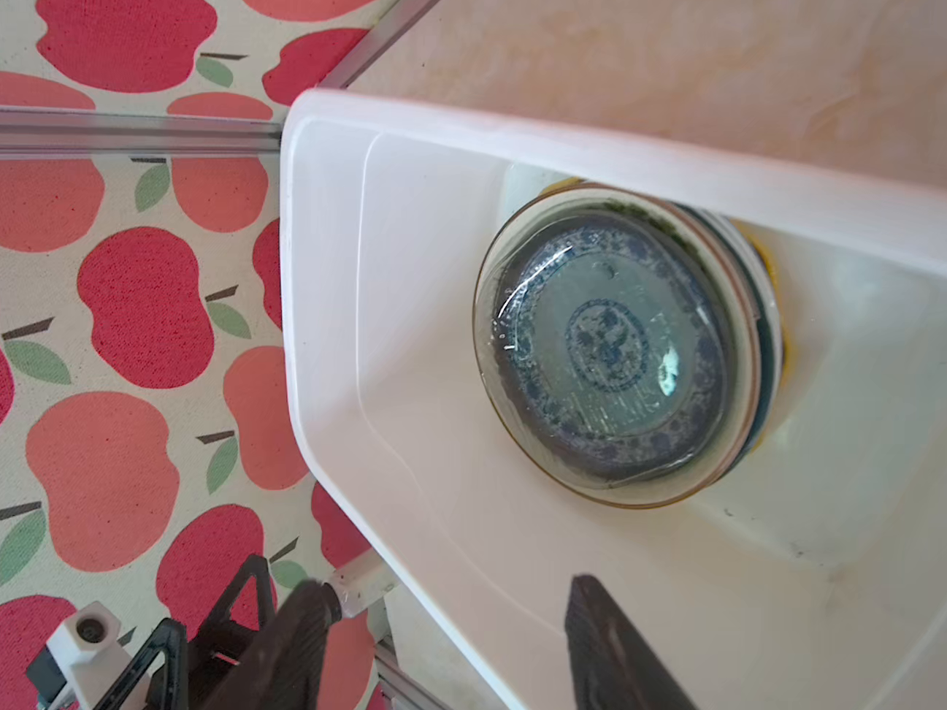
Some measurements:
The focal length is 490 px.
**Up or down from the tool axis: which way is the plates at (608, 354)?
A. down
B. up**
A.

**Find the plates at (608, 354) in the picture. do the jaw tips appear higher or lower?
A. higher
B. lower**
B.

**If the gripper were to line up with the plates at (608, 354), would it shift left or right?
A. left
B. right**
B.

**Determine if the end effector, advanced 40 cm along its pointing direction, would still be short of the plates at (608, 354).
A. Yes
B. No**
B.

